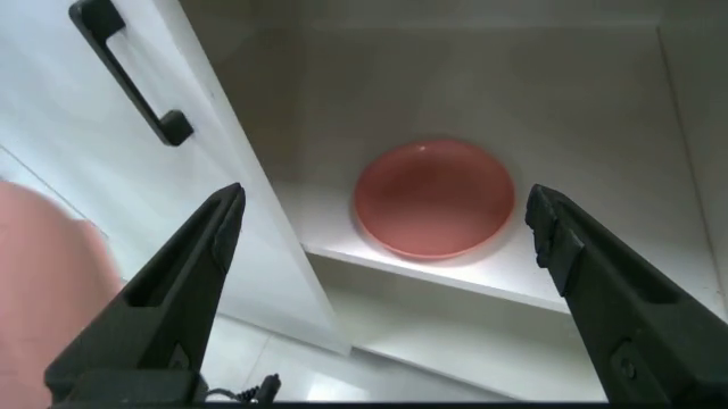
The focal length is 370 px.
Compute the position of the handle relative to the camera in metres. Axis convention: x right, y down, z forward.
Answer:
[-0.127, -0.054, 0.251]
